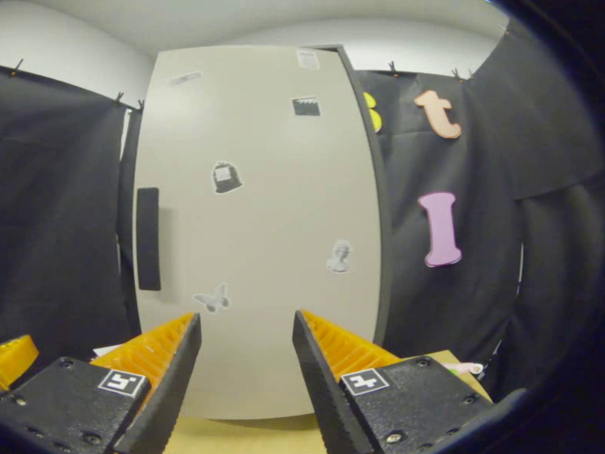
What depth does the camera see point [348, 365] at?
9 cm
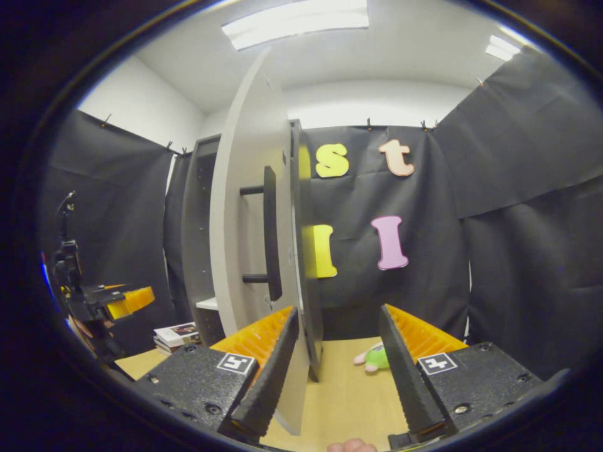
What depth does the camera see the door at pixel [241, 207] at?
21 cm
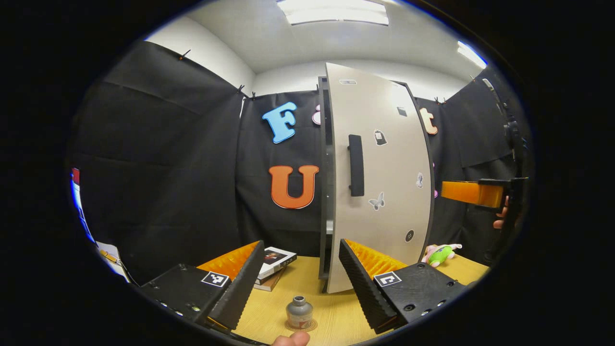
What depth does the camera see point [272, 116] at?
103 cm
